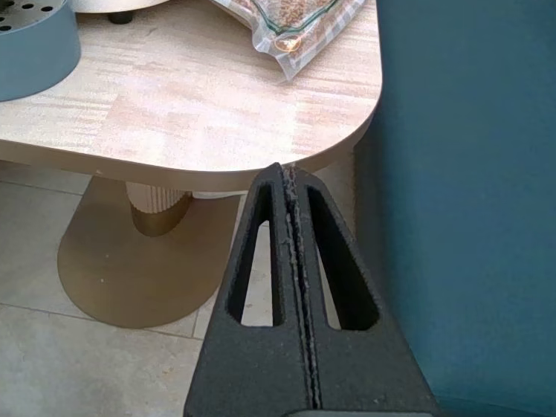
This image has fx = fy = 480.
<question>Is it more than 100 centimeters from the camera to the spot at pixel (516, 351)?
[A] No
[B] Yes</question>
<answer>[A]</answer>
